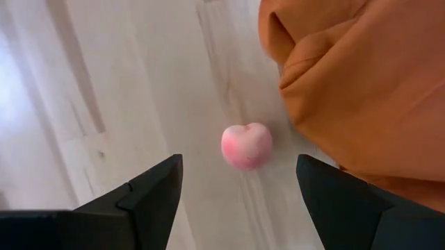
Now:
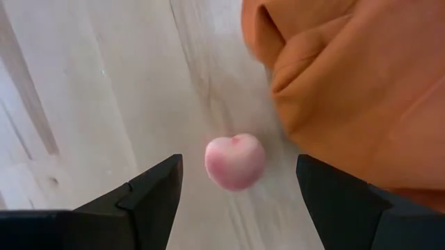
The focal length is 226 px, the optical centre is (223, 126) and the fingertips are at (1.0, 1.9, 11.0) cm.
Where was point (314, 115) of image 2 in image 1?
[318, 109]
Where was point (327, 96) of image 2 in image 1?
[331, 93]
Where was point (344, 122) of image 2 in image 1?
[347, 116]
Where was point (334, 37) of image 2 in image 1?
[338, 39]
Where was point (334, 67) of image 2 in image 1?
[337, 66]
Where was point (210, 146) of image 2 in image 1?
[225, 133]
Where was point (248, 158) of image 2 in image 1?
[258, 144]
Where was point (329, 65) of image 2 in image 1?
[332, 65]
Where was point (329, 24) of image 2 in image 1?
[335, 27]
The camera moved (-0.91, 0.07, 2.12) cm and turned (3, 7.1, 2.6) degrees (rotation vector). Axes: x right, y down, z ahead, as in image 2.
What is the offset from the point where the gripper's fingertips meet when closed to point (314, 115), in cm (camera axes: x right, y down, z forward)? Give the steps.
Same point in image 1: (318, 109)
Lens distortion: small
Corrected for the turn = (318, 109) rotated by (-3, -7.1, -2.6) degrees = (286, 118)
Shift in x = 286 − 314 = -28 px
Pixels from centre = 286 − 223 = 63 px
Depth = (focal length × move right − pixels from centre × move ahead) ÷ shift = (226 × (-0.91) − 63 × 2.12) ÷ (-28) = (-205.66 − 133.56) ÷ (-28) = -339.22 ÷ (-28) = 12.1 cm
Right of the camera = (x − centre x) × depth ÷ focal length = (314 − 223) × 12.1 ÷ 226 = 4.9 cm
Down from the camera = (y − centre y) × depth ÷ focal length = (115 − 126) × 12.1 ÷ 226 = -0.6 cm
From the fingertips = (right, down, depth) − fingertips = (4.9, -0.6, 12.1) − (1.0, 1.9, 11.0) = (3.9, -2.5, 1.1) cm
Between the fingers? no
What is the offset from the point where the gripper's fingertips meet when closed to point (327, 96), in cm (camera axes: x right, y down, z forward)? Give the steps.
Same point in image 1: (331, 93)
Lens distortion: small
Corrected for the turn = (331, 93) rotated by (-3, -7.1, -2.6) degrees = (297, 102)
Shift in x = 297 − 327 = -30 px
Pixels from centre = 297 − 223 = 74 px
Depth = (focal length × move right − pixels from centre × move ahead) ÷ shift = (226 × (-0.91) − 74 × 2.12) ÷ (-30) = (-205.66 − 156.88) ÷ (-30) = -362.54 ÷ (-30) = 12.1 cm
Right of the camera = (x − centre x) × depth ÷ focal length = (327 − 223) × 12.1 ÷ 226 = 5.6 cm
Down from the camera = (y − centre y) × depth ÷ focal length = (96 − 126) × 12.1 ÷ 226 = -1.6 cm
From the fingertips = (right, down, depth) − fingertips = (5.6, -1.6, 12.1) − (1.0, 1.9, 11.0) = (4.6, -3.5, 1.1) cm
Between the fingers? no
